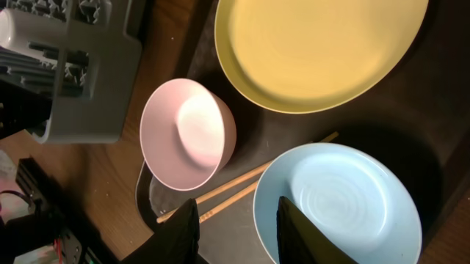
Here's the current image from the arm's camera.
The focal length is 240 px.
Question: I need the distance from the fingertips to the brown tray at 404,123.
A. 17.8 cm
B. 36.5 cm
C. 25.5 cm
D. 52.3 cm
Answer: A

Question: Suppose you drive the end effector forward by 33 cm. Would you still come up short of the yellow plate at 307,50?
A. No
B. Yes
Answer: A

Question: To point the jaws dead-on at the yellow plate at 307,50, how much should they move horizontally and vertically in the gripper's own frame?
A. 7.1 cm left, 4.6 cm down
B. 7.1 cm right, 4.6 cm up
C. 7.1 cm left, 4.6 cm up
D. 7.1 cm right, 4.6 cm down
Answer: B

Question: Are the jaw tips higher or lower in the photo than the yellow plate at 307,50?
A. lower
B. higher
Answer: A

